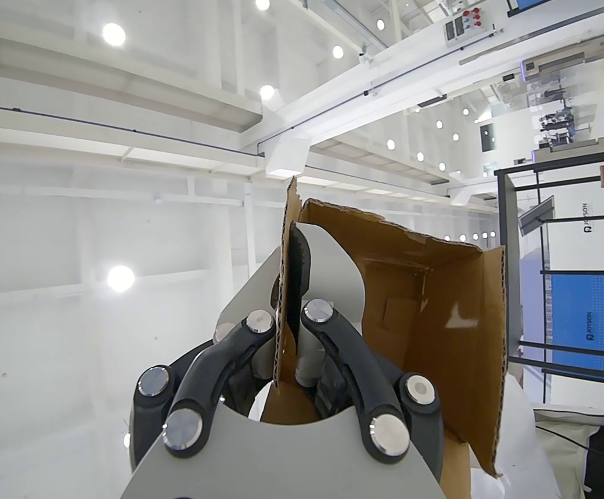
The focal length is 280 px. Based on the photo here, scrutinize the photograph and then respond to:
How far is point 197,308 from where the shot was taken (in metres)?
4.923

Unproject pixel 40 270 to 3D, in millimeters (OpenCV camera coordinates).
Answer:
(-3505, 290, 3569)

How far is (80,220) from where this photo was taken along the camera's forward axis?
384.9cm

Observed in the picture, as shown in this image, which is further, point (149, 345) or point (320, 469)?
point (149, 345)

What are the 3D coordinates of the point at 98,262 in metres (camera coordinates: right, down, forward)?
(-3.004, 0.201, 3.999)

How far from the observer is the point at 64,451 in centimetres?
370.9

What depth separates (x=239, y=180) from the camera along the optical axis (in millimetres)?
5337

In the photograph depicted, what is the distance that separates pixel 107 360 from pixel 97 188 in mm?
2534

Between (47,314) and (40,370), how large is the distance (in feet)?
2.445

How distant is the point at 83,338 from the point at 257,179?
3796 mm

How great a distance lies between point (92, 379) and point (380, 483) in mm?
5276

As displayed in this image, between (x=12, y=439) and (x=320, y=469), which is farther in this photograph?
(x=12, y=439)

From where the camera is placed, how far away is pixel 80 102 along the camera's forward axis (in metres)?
3.677

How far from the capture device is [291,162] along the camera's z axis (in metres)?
4.898

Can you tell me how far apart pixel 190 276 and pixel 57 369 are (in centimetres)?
213.6

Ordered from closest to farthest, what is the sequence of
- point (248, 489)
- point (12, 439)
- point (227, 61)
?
1. point (248, 489)
2. point (12, 439)
3. point (227, 61)

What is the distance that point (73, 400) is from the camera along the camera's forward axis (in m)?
3.807

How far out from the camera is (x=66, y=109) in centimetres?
357.6

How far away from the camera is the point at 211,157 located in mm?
4402

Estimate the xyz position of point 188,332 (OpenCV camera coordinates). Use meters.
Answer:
(-1.994, 1.449, 4.836)

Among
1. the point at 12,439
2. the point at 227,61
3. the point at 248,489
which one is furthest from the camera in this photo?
the point at 227,61

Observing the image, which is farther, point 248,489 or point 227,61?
point 227,61

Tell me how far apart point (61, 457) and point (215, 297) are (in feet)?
9.914
